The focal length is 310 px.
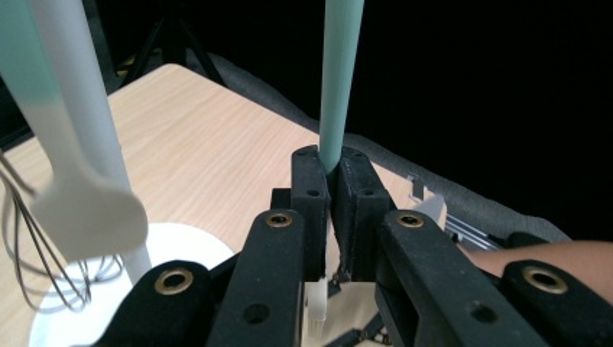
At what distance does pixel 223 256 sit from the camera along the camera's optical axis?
1.271 feet

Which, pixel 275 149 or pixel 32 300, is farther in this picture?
pixel 275 149

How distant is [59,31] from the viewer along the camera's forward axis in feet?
0.338

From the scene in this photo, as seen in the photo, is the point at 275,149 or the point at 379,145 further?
the point at 379,145

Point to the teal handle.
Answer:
(340,71)

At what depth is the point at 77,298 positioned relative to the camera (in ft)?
1.049

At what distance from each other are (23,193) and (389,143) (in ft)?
4.190

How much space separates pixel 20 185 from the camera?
0.370 m

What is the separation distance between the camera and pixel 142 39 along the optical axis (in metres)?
1.408

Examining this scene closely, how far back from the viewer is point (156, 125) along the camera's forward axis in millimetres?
512

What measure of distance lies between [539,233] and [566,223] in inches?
4.48

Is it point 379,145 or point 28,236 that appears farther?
point 379,145

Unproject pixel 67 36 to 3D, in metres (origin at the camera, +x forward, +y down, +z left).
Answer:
(0.105, -0.046, 0.081)

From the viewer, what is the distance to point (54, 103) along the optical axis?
0.308 feet

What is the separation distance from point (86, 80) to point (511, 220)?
171.1 cm

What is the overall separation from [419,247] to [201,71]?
180.5 cm

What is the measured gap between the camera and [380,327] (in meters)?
0.303

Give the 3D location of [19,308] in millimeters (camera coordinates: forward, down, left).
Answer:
(311, 135, 286)
